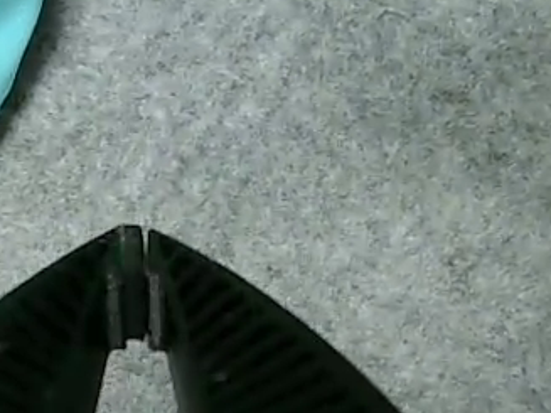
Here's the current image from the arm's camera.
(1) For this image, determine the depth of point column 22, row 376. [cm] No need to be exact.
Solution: 9 centimeters
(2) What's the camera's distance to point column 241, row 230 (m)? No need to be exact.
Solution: 0.23 meters
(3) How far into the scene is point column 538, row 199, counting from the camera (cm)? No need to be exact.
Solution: 24 centimeters
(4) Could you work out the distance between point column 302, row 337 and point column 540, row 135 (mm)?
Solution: 152 millimeters
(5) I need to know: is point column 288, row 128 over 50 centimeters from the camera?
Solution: no
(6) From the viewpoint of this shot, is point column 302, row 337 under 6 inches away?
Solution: yes
